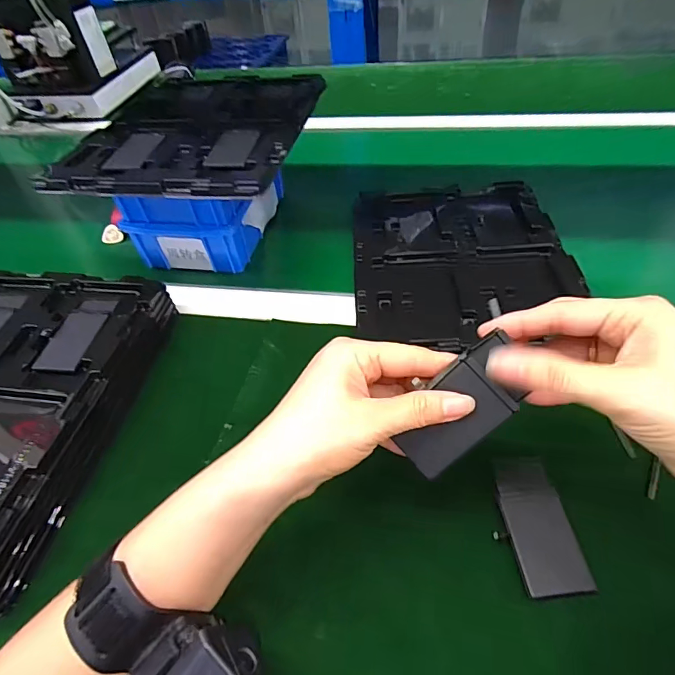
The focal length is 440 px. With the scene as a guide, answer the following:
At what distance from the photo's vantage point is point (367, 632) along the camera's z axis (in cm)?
25.8

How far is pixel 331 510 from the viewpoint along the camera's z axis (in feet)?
0.969

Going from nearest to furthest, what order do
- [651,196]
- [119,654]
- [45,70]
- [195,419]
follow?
1. [119,654]
2. [195,419]
3. [651,196]
4. [45,70]

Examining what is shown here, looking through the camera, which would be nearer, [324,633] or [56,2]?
[324,633]

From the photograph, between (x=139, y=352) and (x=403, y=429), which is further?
(x=139, y=352)

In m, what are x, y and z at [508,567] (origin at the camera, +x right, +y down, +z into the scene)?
(0.106, 0.143, 0.272)

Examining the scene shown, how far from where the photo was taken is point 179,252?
48.5cm

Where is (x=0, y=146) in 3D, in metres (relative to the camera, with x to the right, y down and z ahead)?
(-0.654, -0.372, 0.850)

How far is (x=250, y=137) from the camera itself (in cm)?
41.7

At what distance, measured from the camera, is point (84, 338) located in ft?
1.225

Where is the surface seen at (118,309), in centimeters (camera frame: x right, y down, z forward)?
(-20.1, -2.6, 40.2)

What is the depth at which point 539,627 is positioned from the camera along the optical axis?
0.836ft

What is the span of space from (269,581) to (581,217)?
73.5cm

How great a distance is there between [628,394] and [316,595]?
8.26 inches

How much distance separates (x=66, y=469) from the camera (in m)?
0.316

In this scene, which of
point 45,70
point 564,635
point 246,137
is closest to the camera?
point 564,635

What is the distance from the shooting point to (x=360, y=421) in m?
0.222

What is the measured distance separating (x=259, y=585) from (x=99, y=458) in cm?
16.8

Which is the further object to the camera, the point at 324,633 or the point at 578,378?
the point at 324,633

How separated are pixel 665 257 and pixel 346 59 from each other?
1926mm

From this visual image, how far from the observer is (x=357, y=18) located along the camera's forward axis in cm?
200.4

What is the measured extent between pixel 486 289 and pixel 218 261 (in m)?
0.282

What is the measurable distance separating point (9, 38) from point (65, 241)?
0.375 meters
